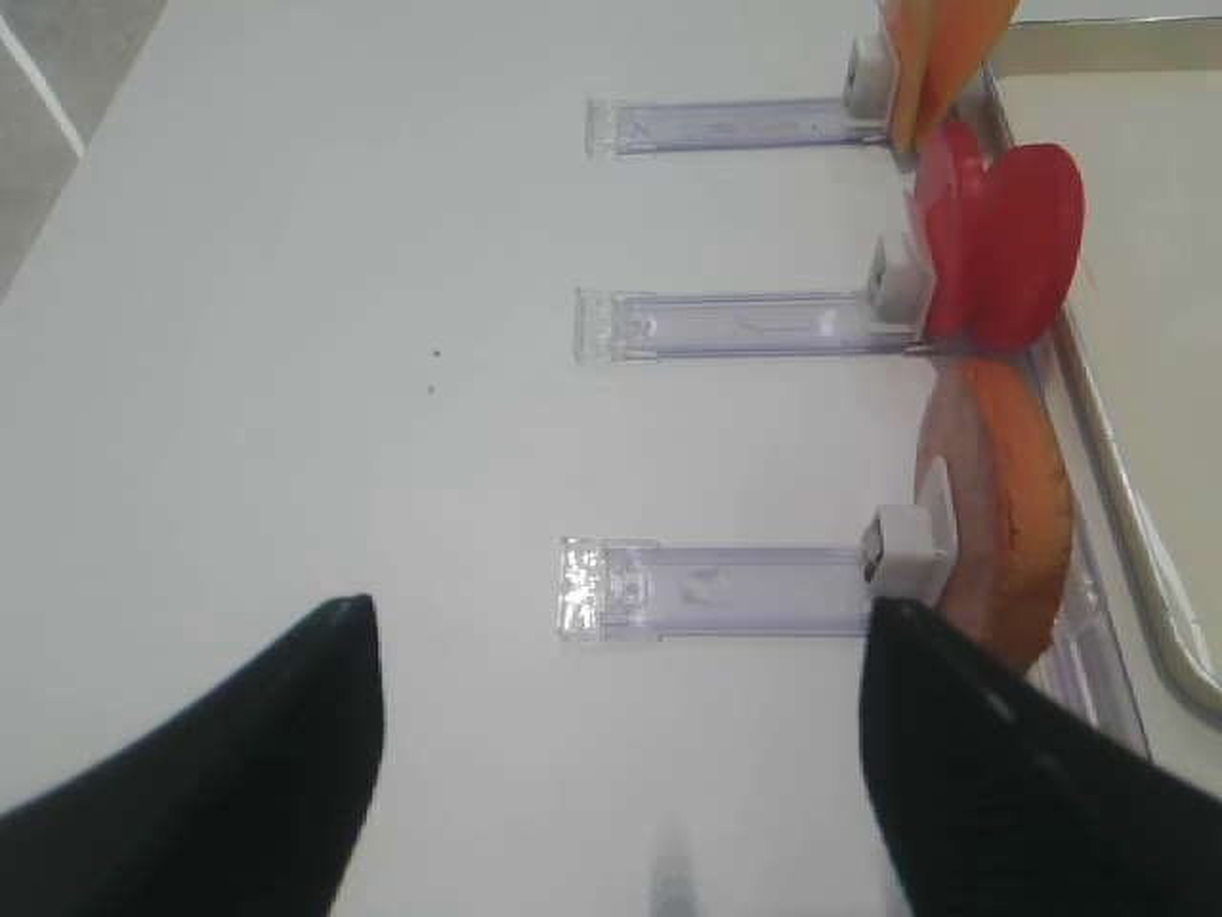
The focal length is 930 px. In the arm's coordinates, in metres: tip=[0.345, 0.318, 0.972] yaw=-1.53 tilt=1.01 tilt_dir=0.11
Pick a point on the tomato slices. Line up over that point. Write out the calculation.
Tomato slices: pixel (1001, 239)
Spot straight below the gripper: (680, 905)
Error right in the image ≈ 0.130 m
Error up in the image ≈ 0.205 m
Image right, in the arm's axes = (cos(yaw), sin(yaw)) = (cos(-1.53), sin(-1.53)) = (0.041, -0.999)
Image up, in the arm's axes = (-sin(yaw), cos(yaw)) = (0.999, 0.041)
Move = error right × image right + error up × image up = 0.130 × (0.041, -0.999) + 0.205 × (0.999, 0.041) = (0.210, -0.121) m
New position = tip + move = (0.345, 0.318) + (0.210, -0.121) = (0.555, 0.197) m
Distance to move = √(0.210² + (-0.121)²) = 0.242 m
Already lined up (within 0.02 m)? 0.242 ≥ 0.02, so no
